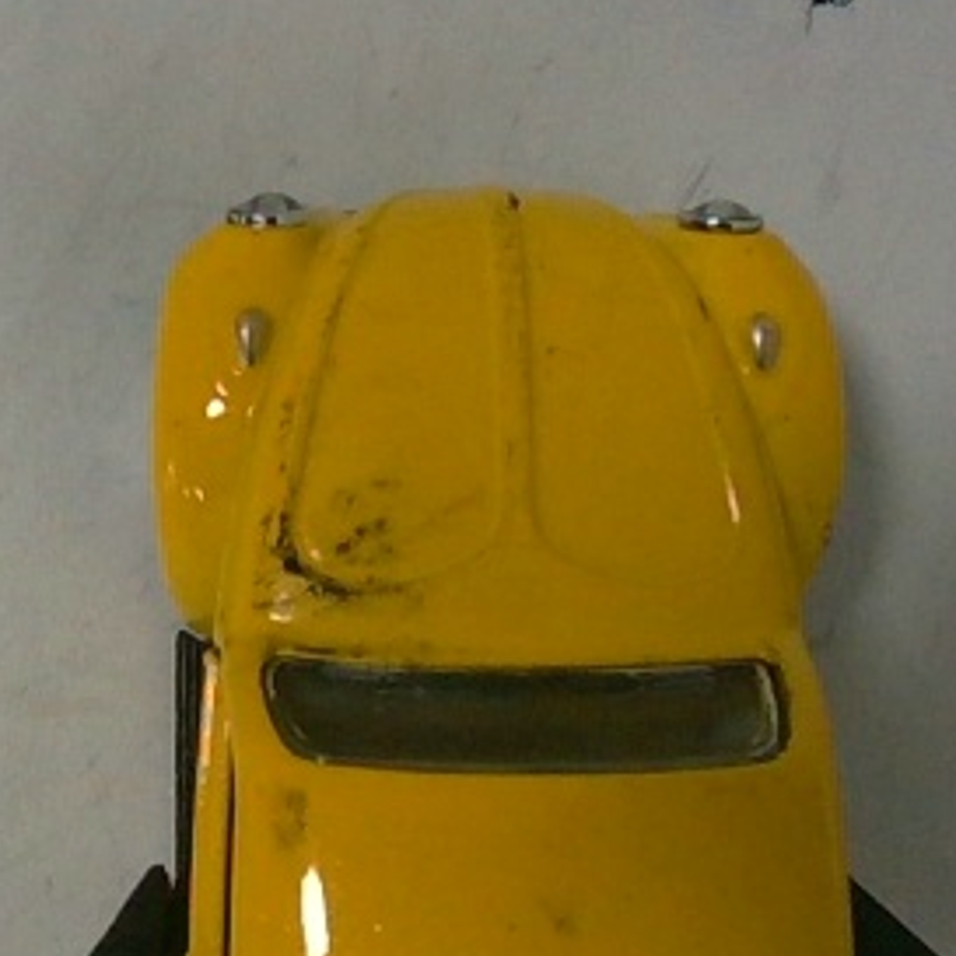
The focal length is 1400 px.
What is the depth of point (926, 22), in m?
0.12
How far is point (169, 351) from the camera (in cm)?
9.2
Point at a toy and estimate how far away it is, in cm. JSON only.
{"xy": [513, 789], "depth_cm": 7.6}
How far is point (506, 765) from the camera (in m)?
0.08
